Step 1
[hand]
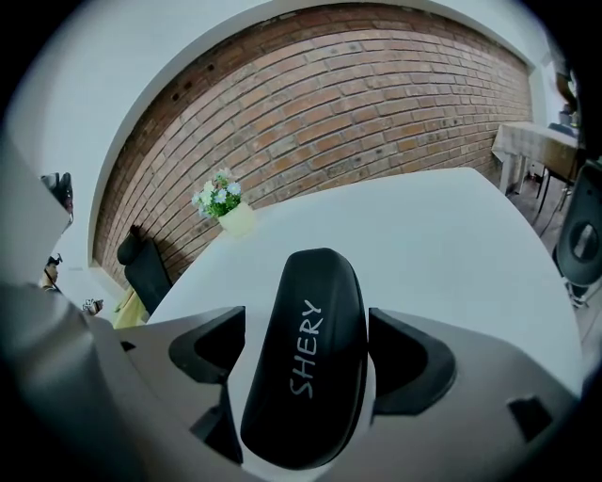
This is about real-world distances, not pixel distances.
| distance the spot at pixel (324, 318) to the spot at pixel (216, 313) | 7.0 cm. |
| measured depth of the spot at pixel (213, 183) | 34.6 cm. |
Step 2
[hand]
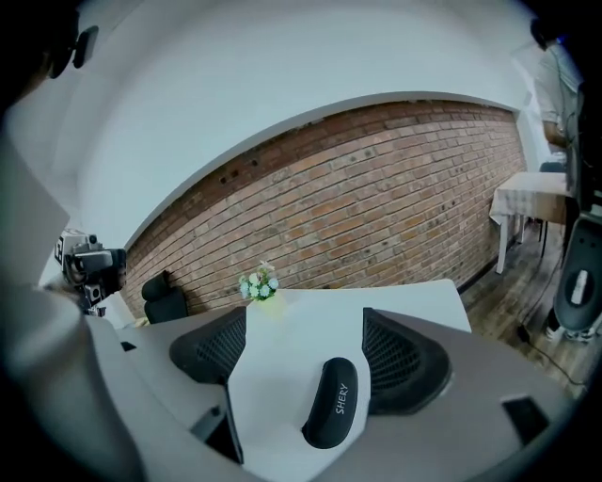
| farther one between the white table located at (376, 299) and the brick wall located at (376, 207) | The brick wall. |
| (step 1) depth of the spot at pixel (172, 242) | 73.5 cm. |
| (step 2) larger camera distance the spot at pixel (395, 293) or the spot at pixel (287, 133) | The spot at pixel (287, 133). |
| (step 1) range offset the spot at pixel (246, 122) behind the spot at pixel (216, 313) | 36.4 cm. |
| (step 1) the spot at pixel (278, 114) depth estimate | 43.3 cm. |
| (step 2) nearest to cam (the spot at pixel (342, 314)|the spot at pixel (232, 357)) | The spot at pixel (232, 357). |
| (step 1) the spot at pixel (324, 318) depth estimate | 8.8 cm. |
